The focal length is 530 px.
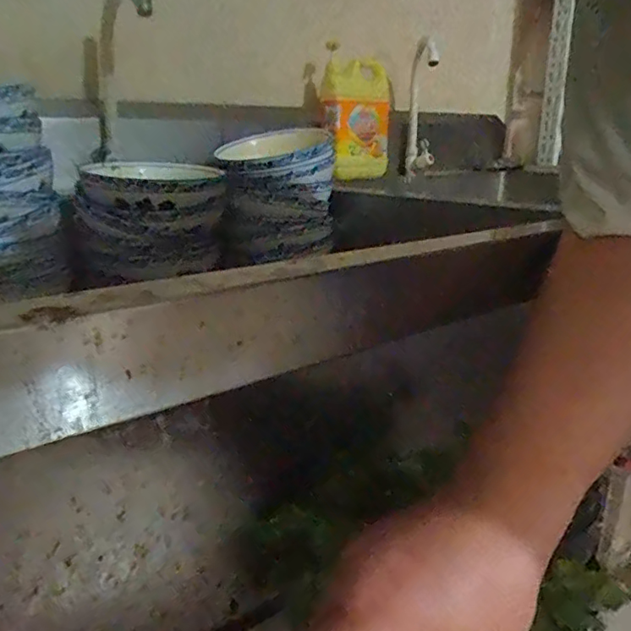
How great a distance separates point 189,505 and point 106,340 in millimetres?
174

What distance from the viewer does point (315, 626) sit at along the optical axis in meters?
0.238

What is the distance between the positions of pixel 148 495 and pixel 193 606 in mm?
104

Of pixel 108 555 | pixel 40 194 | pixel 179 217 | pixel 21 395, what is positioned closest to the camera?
pixel 21 395

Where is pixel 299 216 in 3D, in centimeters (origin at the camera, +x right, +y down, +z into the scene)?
(-2.6, -15.8, 84.9)

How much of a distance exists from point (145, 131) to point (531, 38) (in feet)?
3.815

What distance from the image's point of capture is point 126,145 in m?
0.855

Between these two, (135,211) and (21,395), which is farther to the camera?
(135,211)

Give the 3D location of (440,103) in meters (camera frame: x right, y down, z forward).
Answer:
(0.308, -0.523, 1.314)

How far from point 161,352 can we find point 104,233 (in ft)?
1.625

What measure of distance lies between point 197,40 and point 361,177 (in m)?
0.406

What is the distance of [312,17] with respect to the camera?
1.133 metres

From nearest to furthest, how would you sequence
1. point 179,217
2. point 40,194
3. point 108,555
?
point 108,555
point 40,194
point 179,217

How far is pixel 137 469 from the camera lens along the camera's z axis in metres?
0.322

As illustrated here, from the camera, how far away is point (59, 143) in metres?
0.752

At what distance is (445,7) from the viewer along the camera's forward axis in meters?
1.299

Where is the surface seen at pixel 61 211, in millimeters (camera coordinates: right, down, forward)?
(-309, -127, 647)

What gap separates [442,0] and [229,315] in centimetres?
133.7

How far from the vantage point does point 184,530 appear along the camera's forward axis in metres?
0.351

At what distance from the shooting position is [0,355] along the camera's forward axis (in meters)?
0.197

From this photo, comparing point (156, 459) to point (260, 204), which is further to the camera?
point (260, 204)

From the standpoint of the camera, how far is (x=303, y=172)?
0.831m

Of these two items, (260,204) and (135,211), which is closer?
(135,211)
